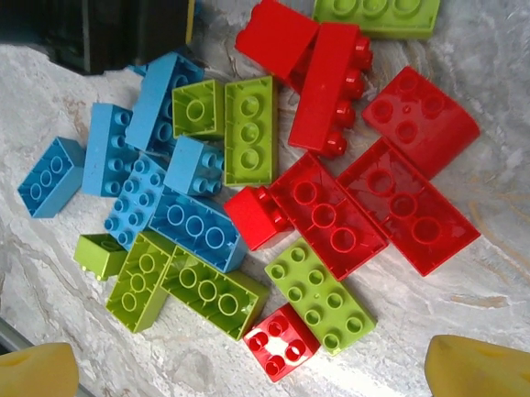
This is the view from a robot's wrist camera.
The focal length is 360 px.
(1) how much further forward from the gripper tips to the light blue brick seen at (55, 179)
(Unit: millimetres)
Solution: 198 mm.
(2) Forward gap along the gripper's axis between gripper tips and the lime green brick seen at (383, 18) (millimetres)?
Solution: 147 mm.
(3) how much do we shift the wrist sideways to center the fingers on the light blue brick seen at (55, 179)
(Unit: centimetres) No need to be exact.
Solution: 15 cm left.
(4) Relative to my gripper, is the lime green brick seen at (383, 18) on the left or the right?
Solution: Right.
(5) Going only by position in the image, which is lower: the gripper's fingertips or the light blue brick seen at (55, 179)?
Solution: The gripper's fingertips.
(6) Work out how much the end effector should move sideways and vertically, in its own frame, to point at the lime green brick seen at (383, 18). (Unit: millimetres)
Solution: 72 mm right / 89 mm up.
